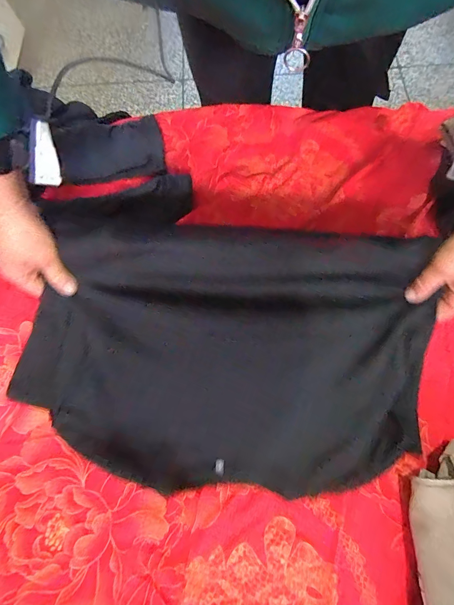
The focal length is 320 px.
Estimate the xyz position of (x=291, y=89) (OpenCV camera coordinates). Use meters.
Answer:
(0.287, -0.943, 1.349)

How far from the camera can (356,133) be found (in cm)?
54.8

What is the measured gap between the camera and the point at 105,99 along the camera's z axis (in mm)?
1445

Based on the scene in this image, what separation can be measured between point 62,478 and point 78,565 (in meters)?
0.098

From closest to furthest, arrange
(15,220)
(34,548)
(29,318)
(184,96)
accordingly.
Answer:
(15,220) → (34,548) → (29,318) → (184,96)

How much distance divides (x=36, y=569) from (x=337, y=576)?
1.142 ft

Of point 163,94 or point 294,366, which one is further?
point 163,94

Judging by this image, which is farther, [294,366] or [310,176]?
[310,176]

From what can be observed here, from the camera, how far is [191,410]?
41.9 centimetres

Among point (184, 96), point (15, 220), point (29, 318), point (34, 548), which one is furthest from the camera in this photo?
point (184, 96)

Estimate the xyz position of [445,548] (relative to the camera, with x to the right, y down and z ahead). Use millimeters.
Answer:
(221, 246, 329)

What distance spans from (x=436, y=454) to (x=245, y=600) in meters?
0.280

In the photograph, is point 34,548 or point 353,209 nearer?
point 34,548

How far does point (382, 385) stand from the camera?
0.390 metres

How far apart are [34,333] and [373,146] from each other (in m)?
0.615

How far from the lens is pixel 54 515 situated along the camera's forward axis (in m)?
0.432

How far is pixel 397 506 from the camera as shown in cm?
38.6

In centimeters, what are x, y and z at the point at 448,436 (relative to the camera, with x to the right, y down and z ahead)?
(28.3, 16.8, 40.5)

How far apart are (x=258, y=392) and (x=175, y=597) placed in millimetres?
231

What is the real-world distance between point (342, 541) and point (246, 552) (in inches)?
4.37

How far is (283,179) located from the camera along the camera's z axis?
0.535 metres

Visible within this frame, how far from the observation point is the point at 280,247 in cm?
42.1

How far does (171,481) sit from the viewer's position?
400 mm
